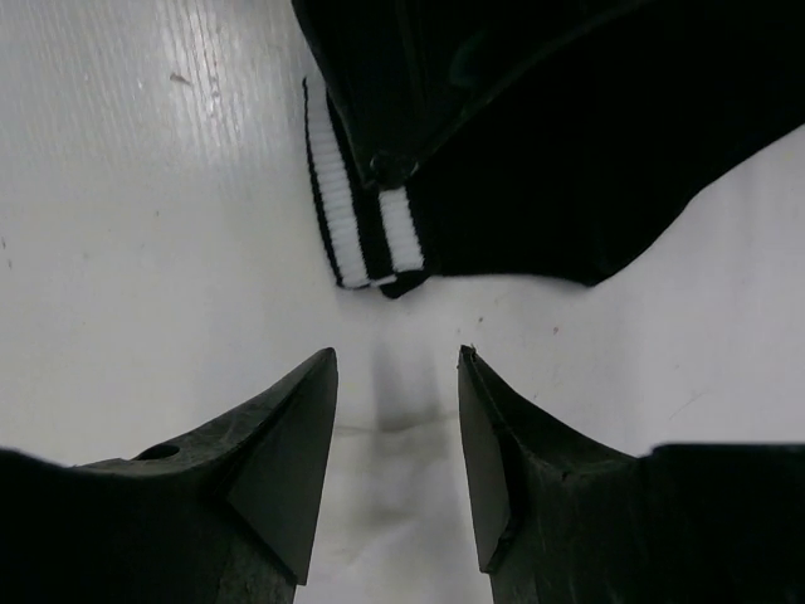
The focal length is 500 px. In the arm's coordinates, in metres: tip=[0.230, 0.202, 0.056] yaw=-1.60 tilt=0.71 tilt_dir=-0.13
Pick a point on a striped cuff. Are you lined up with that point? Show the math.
Striped cuff: at (370, 233)
Going straight down, the gripper lands at: (390, 326)
Error right in the image ~ -0.007 m
Error up in the image ~ 0.038 m
Image right, in the arm's axes = (cos(yaw), sin(yaw)) = (cos(-1.60), sin(-1.60)) = (-0.029, -1.000)
Image up, in the arm's axes = (-sin(yaw), cos(yaw)) = (1.000, -0.029)
Move = error right * image right + error up * image up = -0.007 * (-0.029, -1.000) + 0.038 * (1.000, -0.029) = (0.038, 0.006) m
Target = tip + move = (0.230, 0.202) + (0.038, 0.006) = (0.268, 0.208) m
Length of the move = sqrt(0.038**2 + 0.006**2) = 0.038 m
Lined up (within 0.02 m)? 0.038 >= 0.02, so no
